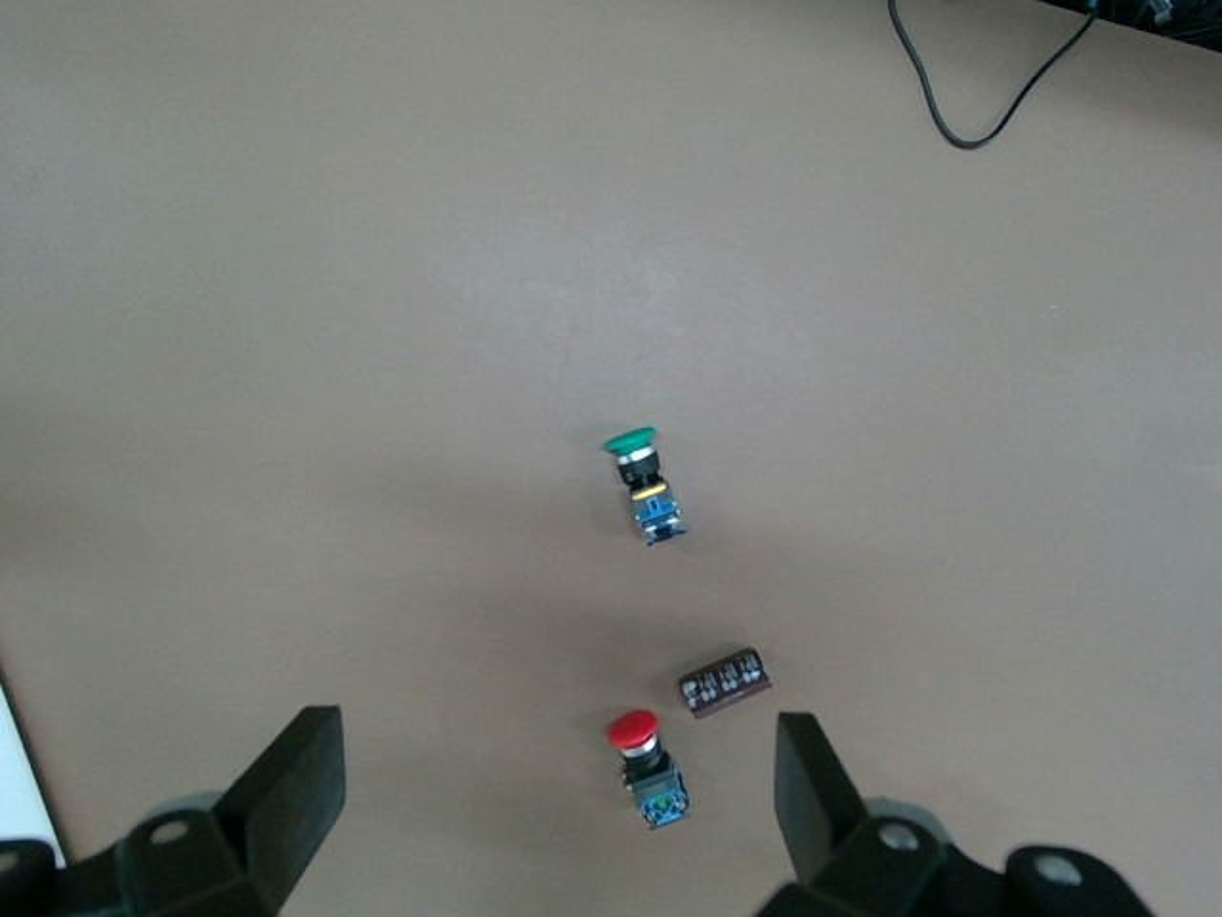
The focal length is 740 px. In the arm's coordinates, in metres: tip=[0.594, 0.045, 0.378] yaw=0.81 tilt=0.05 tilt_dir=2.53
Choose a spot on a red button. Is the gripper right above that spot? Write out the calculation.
Red button: pixel (634, 726)
Where the gripper would land: (600, 508)
Error right in the image ~ 0.022 m
Error up in the image ~ -0.158 m
Image right, in the arm's axes = (cos(yaw), sin(yaw)) = (cos(0.81), sin(0.81)) = (0.689, 0.724)
Image up, in the arm's axes = (-sin(yaw), cos(yaw)) = (-0.724, 0.689)
Move = error right * image right + error up * image up = 0.022 * (0.689, 0.724) + (-0.158) * (-0.724, 0.689) = (0.130, -0.093) m
New position = tip + move = (0.594, 0.045) + (0.130, -0.093) = (0.724, -0.048) m
Length of the move = sqrt(0.130**2 + (-0.093)**2) = 0.160 m
Lined up (within 0.02 m)? 0.160 >= 0.02, so no
